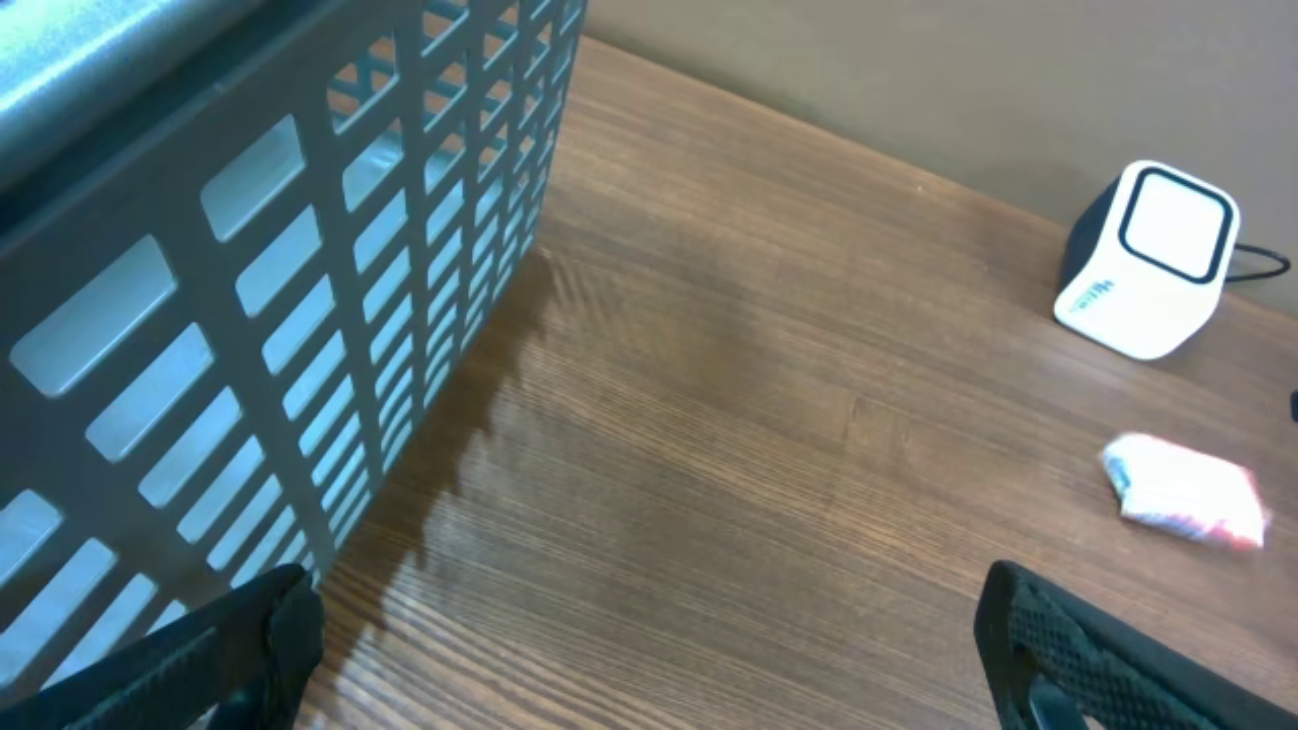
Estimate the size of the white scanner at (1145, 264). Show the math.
Actual span ≈ 14.0 cm
Endpoints: (1109, 344), (1186, 175)
Span in the image = √((1186 - 1109)² + (344 - 175)²) = 186 px
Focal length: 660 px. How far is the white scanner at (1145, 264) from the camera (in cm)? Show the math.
Distance = focal length × actual span / span in the image = 660 × 14.0 / 186 = 49.7 cm
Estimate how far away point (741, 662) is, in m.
0.32
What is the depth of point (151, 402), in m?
0.12
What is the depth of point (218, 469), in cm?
14.6
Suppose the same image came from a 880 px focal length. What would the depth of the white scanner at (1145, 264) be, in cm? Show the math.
Distance = focal length × actual span / span in the image = 880 × 14.0 / 186 = 66.2 cm
